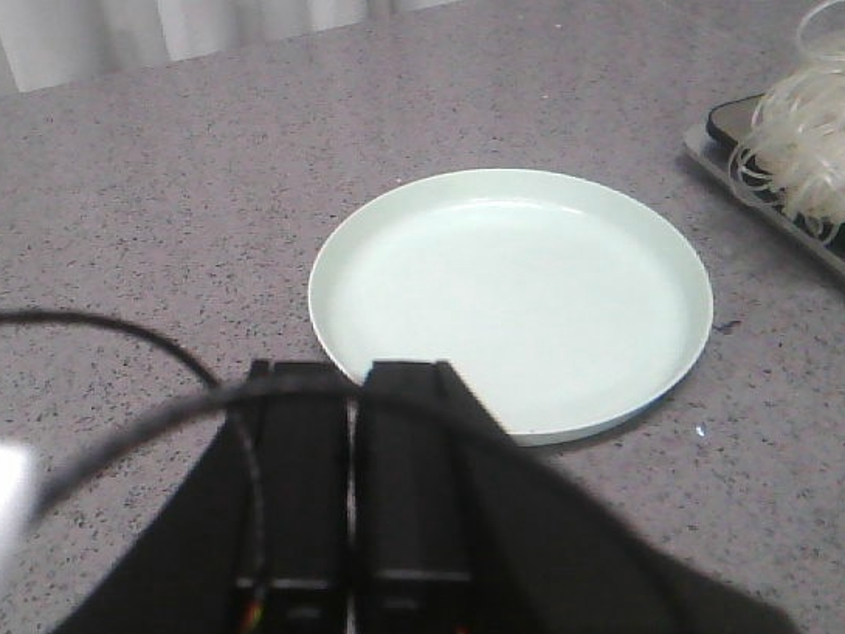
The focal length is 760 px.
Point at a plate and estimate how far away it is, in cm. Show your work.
Pixel: (560, 295)
Endpoints: (334, 230), (694, 362)
Span in pixels = √((694 − 334)² + (362 − 230)²) = 383 px
Real span ≈ 18.0 cm
Depth = focal length × real span ÷ span in pixels = 760 × 18.0 ÷ 383 = 35.7 cm
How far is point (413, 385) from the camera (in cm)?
10.8
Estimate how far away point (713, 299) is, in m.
0.358
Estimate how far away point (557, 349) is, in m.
0.339
